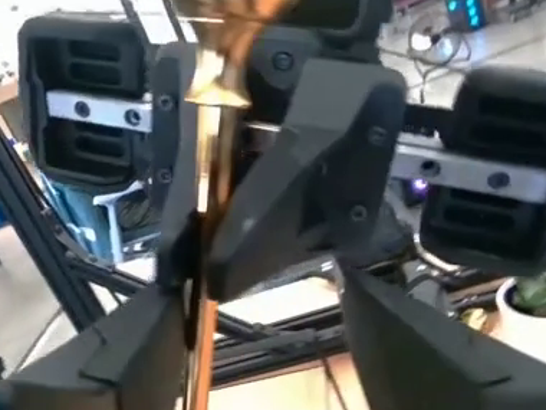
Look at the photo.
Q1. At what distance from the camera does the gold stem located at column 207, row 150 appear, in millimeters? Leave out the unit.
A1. 111

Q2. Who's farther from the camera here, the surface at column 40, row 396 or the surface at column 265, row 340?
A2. surface at column 265, row 340

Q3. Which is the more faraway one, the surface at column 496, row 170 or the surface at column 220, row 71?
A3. surface at column 496, row 170

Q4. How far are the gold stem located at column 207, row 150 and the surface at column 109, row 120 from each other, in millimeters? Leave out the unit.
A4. 77

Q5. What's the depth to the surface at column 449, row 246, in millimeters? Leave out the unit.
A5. 166

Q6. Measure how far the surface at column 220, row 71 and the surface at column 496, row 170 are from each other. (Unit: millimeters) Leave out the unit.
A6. 99

